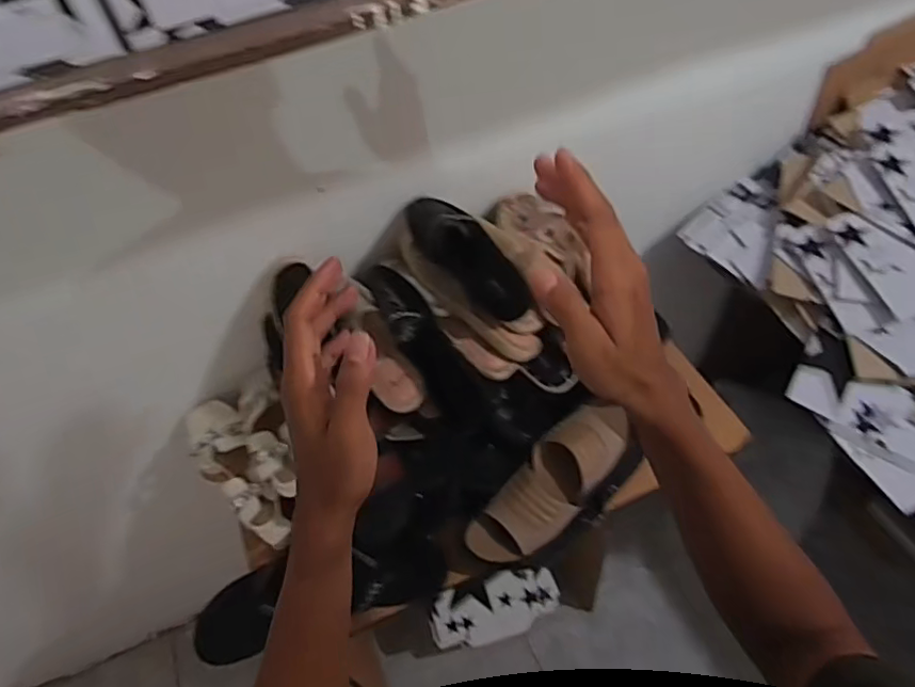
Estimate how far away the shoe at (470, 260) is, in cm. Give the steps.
Edges: (410, 202), (525, 314)
True span across the line of sight ≈ 22.2 cm
Apparent span = √((525 − 410)² + (314 − 202)²) = 161 px
Focal length ≈ 620 px
Depth = focal length × true span ÷ apparent span = 620 × 22.2 ÷ 161 = 85.5 cm
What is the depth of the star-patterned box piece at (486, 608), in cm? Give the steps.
Edges: (430, 630), (558, 586)
True span across the line of sight ≈ 30.2 cm
Apparent span = √((558 − 430)² + (630 − 586)²) = 135 px
Depth = focal length × true span ÷ apparent span = 620 × 30.2 ÷ 135 = 138.7 cm
